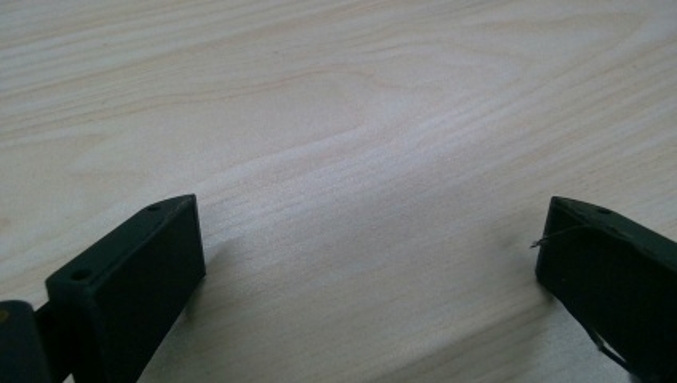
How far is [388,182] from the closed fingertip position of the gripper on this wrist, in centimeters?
3.3

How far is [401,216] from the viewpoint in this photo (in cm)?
13.6

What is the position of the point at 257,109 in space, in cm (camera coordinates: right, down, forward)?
(-3.5, -3.6, 15.4)

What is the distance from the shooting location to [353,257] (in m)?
0.130

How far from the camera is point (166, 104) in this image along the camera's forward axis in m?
0.154

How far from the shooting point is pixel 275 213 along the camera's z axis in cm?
13.6

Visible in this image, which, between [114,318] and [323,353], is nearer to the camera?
[114,318]

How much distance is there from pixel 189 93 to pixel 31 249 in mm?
86

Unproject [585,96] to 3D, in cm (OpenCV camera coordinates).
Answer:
(11.7, -4.4, 16.1)

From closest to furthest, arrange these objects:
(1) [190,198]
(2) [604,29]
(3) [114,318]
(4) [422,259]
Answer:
(3) [114,318] → (1) [190,198] → (4) [422,259] → (2) [604,29]

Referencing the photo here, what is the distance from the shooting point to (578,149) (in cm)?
15.0

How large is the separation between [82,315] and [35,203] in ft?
0.333

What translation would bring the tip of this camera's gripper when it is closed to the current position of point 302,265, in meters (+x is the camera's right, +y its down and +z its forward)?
(-0.023, 0.021, 0.015)

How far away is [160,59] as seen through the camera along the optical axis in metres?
0.164

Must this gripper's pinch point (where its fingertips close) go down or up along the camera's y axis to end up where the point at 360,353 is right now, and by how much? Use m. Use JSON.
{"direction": "down", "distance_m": 0.049}

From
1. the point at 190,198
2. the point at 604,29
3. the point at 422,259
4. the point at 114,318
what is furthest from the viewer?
the point at 604,29

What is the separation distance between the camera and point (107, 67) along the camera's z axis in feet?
0.529

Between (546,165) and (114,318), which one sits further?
(546,165)

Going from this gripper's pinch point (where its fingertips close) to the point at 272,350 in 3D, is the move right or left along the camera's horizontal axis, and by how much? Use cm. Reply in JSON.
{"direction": "left", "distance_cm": 3.3}

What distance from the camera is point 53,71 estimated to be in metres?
0.159

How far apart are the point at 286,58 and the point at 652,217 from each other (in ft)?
0.565

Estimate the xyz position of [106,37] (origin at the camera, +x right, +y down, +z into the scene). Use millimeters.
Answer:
(-114, -76, 169)

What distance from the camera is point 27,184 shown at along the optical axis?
0.136 m

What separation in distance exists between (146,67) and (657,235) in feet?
0.636

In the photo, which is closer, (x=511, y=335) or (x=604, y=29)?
(x=511, y=335)

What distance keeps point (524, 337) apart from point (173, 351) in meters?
0.114

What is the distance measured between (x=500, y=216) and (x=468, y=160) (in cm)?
2.7
